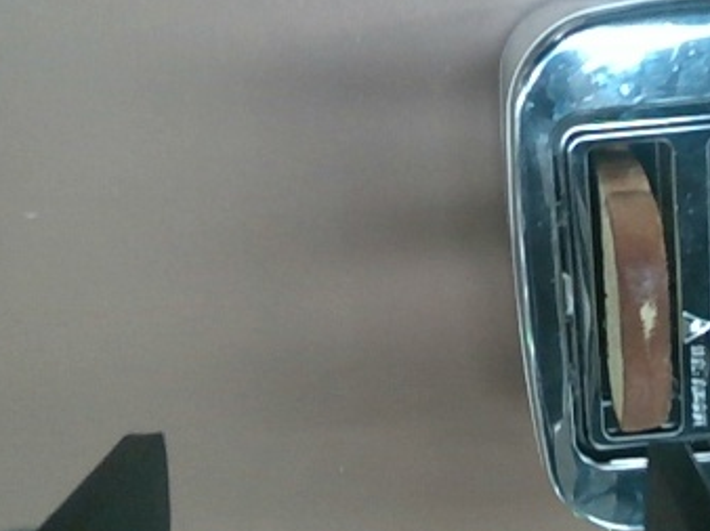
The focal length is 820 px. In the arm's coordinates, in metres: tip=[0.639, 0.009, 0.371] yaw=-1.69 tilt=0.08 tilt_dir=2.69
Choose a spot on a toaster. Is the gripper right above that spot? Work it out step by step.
Toaster: at (685, 265)
Spot straight below the gripper: (462, 145)
Gap right in the picture ≈ 0.103 m
Gap up in the picture ≈ -0.024 m
Picture right, in the arm's axes = (cos(yaw), sin(yaw)) = (cos(-1.69), sin(-1.69)) = (-0.119, -0.993)
Picture up, in the arm's axes = (-sin(yaw), cos(yaw)) = (0.993, -0.119)
Move = gap right * picture right + gap up * picture up = 0.103 * (-0.119, -0.993) + (-0.024) * (0.993, -0.119) = (-0.036, -0.099) m
Goal = tip + move = (0.639, 0.009) + (-0.036, -0.099) = (0.603, -0.090) m
Length of the move = sqrt((-0.036)^2 + (-0.099)^2) = 0.105 m
Lined up (within 0.02 m)? 0.105 >= 0.02, so no
